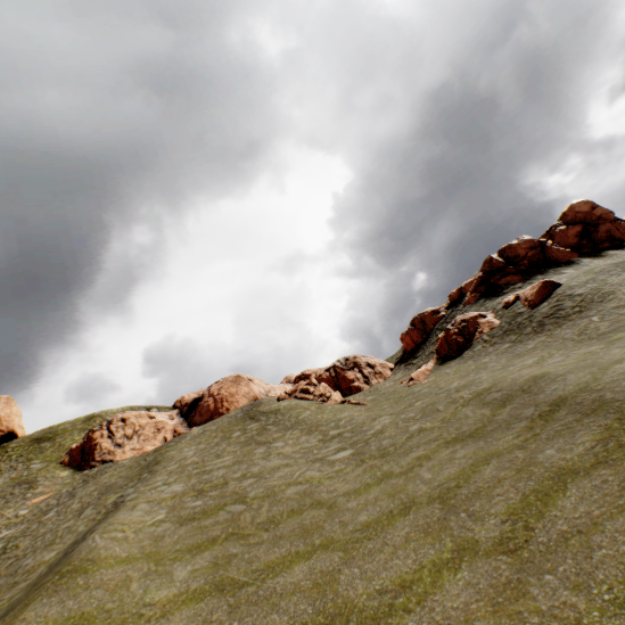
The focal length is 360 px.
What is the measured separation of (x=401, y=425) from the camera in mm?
20310

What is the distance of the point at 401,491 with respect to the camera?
12402 millimetres

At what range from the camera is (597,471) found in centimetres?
809

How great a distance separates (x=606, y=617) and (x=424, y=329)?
4255 centimetres

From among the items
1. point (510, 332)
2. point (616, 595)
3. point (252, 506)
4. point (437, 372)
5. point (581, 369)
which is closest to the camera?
point (616, 595)

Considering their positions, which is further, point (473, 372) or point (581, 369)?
point (473, 372)

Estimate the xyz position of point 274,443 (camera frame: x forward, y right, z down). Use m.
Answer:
(25.44, -2.53, 8.99)

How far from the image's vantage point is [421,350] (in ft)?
142

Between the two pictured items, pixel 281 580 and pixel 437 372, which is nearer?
pixel 281 580

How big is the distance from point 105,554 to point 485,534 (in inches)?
531

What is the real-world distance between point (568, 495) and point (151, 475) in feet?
88.0

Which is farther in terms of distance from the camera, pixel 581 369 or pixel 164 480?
pixel 164 480

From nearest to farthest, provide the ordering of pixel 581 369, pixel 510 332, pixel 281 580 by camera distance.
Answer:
pixel 281 580 < pixel 581 369 < pixel 510 332

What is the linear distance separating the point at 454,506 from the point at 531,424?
14.3 feet

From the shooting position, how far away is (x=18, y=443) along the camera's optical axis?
58854 millimetres

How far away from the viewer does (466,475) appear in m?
11.2

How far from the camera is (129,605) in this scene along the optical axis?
10.7m

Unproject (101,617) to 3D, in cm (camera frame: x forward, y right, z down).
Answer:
(1036, -568, 826)

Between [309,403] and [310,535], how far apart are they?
22605mm

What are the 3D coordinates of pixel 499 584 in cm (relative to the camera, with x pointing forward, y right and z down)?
(676, 342, 497)

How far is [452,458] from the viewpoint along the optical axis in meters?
13.1

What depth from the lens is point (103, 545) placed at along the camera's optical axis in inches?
581

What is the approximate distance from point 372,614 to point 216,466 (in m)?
18.2
